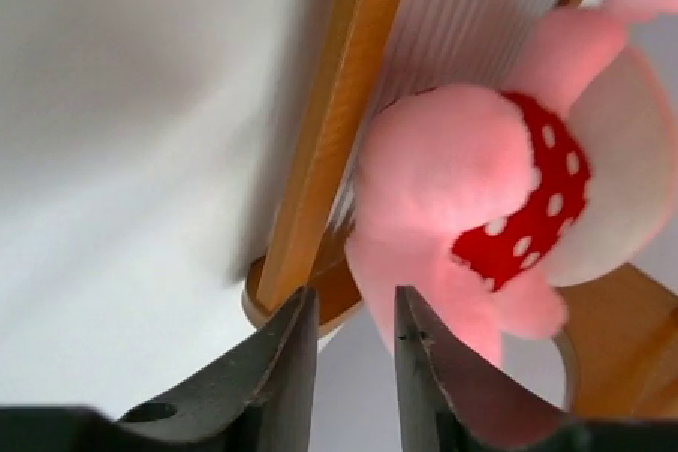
Are the gripper and the pink toy @ (497, 198) aligned to within 20 mm? Write 1 for yes and 0 for no. -> 0
Camera-to-pink toy @ (497, 198) range? -> 169 mm
